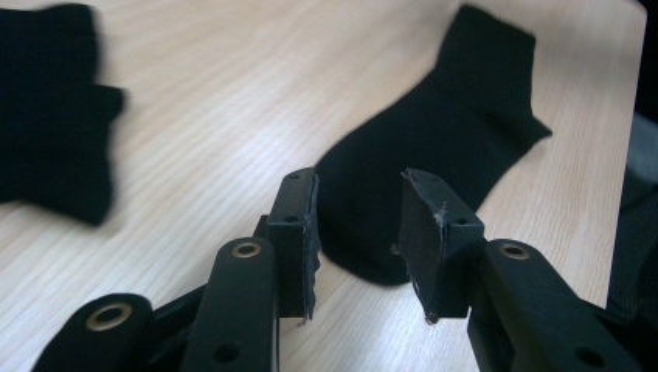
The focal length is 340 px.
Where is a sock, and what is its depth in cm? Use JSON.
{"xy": [460, 127], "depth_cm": 21.5}
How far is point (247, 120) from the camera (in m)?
0.187
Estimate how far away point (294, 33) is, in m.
0.235
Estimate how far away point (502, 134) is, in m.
0.220
